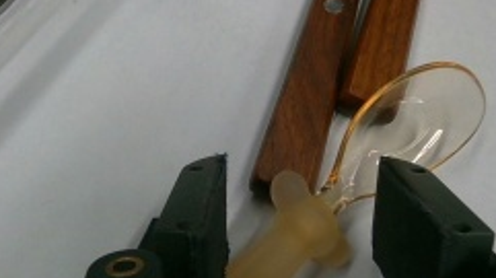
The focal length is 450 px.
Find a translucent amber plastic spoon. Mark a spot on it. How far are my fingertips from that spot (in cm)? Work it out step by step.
Where the fingertips would meet: at (301, 194), depth ≈ 11.4 cm
Translucent amber plastic spoon: at (416, 122), depth ≈ 12.8 cm
Ahead = object depth − fingertip depth = 12.8 − 11.4 = 1.4 cm
Right of the fingertips ≈ 3.4 cm
Down from the fingertips ≈ -2.0 cm
Total distance = √(ahead² + right² + down²) = √(1.4² + 3.4² + (-2.0)²) = 4.2 cm
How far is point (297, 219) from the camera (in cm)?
11.0
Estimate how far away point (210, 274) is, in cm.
7.5
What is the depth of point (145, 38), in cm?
14.1
